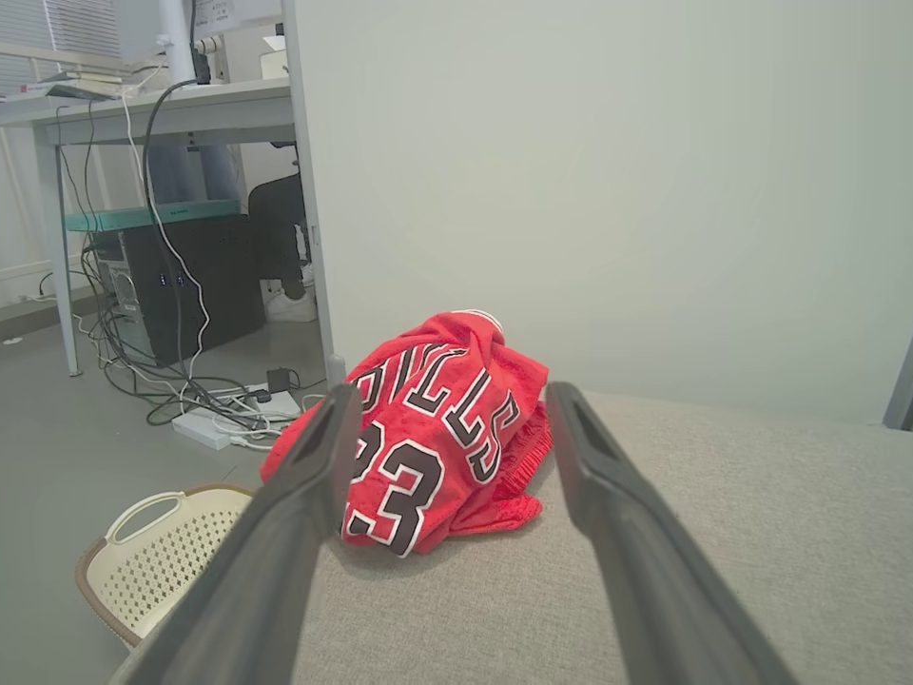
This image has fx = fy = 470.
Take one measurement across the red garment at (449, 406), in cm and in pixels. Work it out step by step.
Real size ≈ 14.8 cm
Endpoints: (444, 536), (453, 312)
Size in the image = √((453 - 444)² + (536 - 312)²) = 224 px
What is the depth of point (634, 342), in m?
0.769
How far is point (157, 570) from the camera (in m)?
0.678
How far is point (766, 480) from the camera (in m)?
0.349
